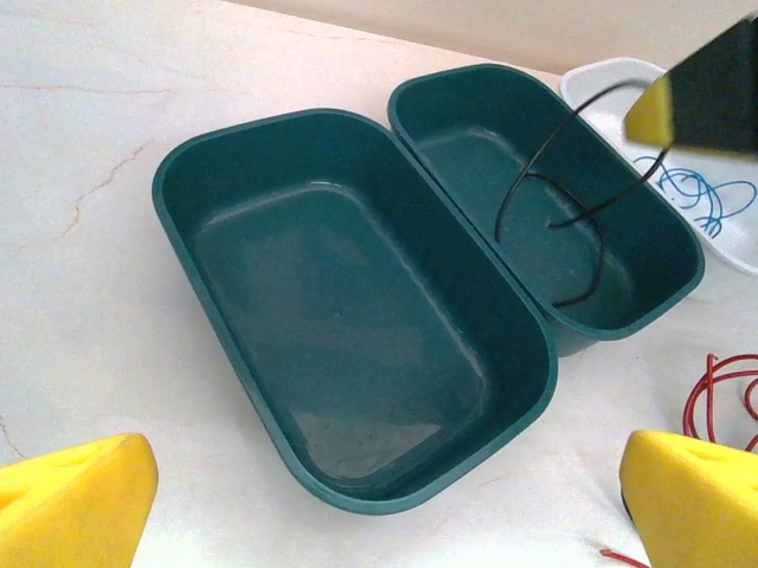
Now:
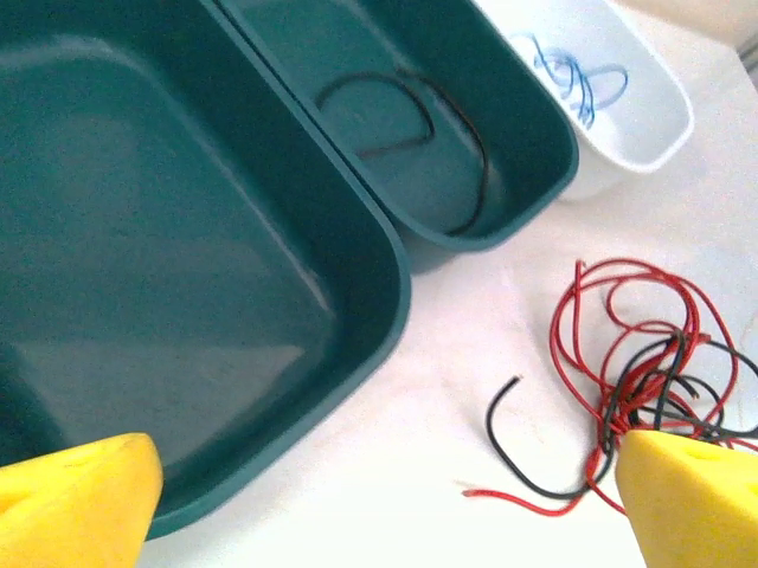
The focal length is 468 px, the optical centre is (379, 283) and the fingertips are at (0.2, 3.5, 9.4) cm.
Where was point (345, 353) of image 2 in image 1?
[498, 413]
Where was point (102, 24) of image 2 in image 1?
[335, 170]
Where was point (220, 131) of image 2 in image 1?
[407, 241]
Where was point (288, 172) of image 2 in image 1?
[459, 272]
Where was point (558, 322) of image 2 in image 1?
[691, 410]
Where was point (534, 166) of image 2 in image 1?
[663, 268]
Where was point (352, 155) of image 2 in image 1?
[509, 259]
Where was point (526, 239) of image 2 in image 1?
[658, 332]
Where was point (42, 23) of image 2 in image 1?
[299, 171]
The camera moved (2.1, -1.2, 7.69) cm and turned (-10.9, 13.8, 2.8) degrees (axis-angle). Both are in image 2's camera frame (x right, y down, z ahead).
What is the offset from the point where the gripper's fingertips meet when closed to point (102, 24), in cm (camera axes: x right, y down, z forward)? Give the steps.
In image 1: (335, 170)
Lens distortion: small
Without the rotation = (335, 170) rotated by (10.9, -13.8, -2.8) degrees = (200, 65)
Parallax in x = 200 - 102 = 98 px
Pixels from centre = 200 - 379 = -179 px
Depth = (focal length * move right - pixels from centre * move ahead) / parallax = (468 * 2.1 - (-179) * 7.69) / 98 = (982.8 - (-1376.51)) / 98 = 2359.31 / 98 = 24.1 cm
Right of the camera: about -14.5 cm
Down from the camera: about -13.6 cm
Offset = (right, down, depth) - fingertips = (-14.5, -13.6, 24.1) - (0.2, 3.5, 9.4) = (-14.7, -17.1, 14.7) cm
Is that point where the fingertips would close? no
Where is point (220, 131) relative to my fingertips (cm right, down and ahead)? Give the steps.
In image 1: (407, 241)
Lens distortion: small
Without the rotation = (407, 241) rotated by (10.9, -13.8, -2.8) degrees = (287, 148)
Parallax in x = 287 - 220 = 67 px
Pixels from centre = 287 - 379 = -92 px
Depth = (focal length * move right - pixels from centre * move ahead) / parallax = (468 * 2.1 - (-92) * 7.69) / 67 = (982.8 - (-707.48)) / 67 = 1690.28 / 67 = 25.2 cm
Right of the camera = (x - centre x) * depth / focal length = (220 - 379) * 25.2 / 468 = -8.6 cm
Down from the camera = (y - centre y) * depth / focal length = (131 - 283) * 25.2 / 468 = -8.2 cm
Offset = (right, down, depth) - fingertips = (-8.6, -8.2, 25.2) - (0.2, 3.5, 9.4) = (-8.8, -11.7, 15.8) cm
Is that point where the fingertips would close? no
